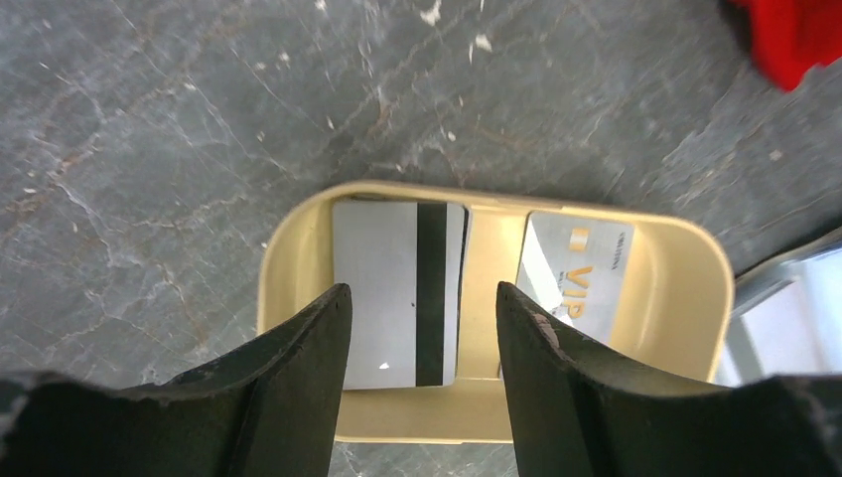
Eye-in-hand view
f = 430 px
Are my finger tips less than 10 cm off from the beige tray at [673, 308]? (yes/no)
No.
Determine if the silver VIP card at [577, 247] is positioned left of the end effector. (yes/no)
No.
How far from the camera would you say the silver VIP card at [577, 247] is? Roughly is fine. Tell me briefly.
It's roughly 20 cm from the lens.
